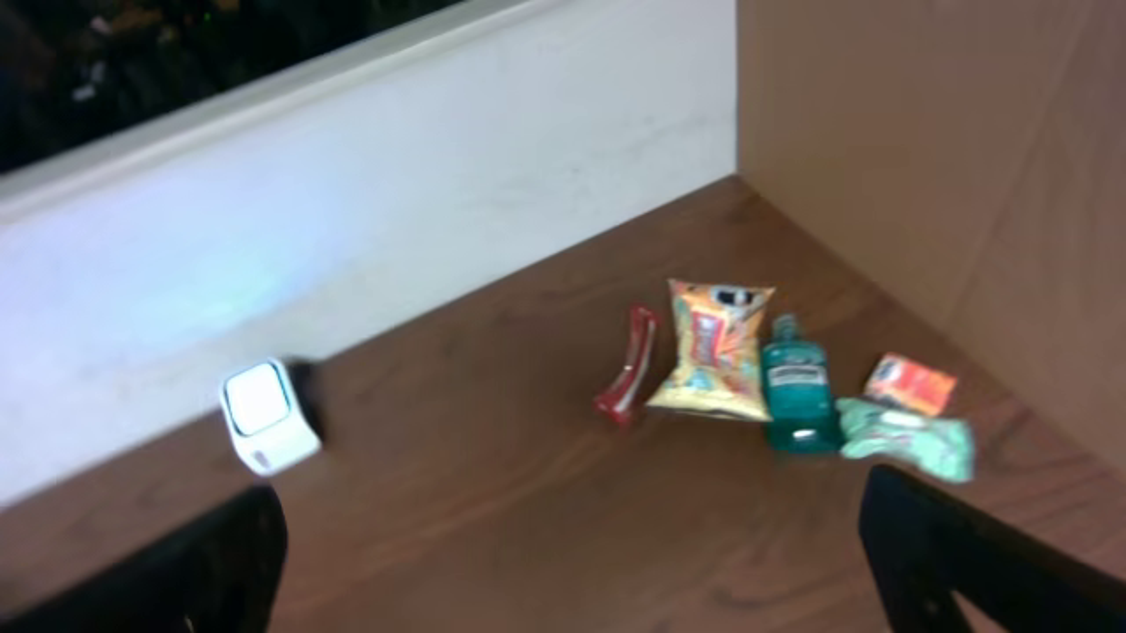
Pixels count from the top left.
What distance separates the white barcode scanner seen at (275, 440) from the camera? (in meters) 0.698
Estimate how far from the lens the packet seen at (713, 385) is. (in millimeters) 650
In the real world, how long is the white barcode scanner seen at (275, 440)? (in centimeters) 13.5
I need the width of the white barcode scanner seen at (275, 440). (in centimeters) 9.3
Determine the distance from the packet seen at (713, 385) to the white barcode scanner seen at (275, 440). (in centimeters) 53.1
